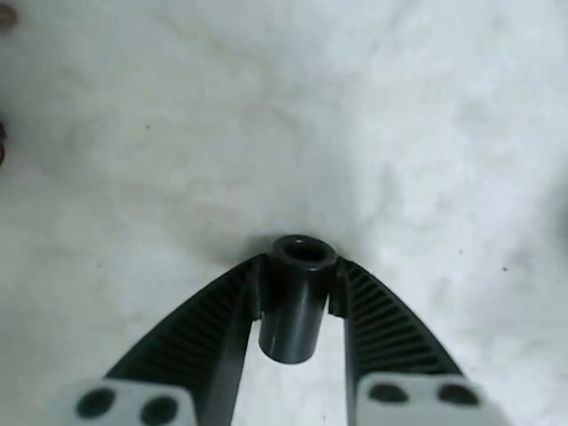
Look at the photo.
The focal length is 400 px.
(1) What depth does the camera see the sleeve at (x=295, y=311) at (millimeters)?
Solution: I'd say 124 millimeters.
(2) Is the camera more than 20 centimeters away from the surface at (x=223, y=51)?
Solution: No
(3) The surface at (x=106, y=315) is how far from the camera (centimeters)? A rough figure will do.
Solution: Its depth is about 15 centimeters.
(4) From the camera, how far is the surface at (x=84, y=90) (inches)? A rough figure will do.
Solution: The surface at (x=84, y=90) sits about 5 inches away.
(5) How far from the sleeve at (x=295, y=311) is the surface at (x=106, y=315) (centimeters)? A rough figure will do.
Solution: Best guess: 7 centimeters.
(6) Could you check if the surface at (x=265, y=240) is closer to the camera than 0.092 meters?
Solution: No
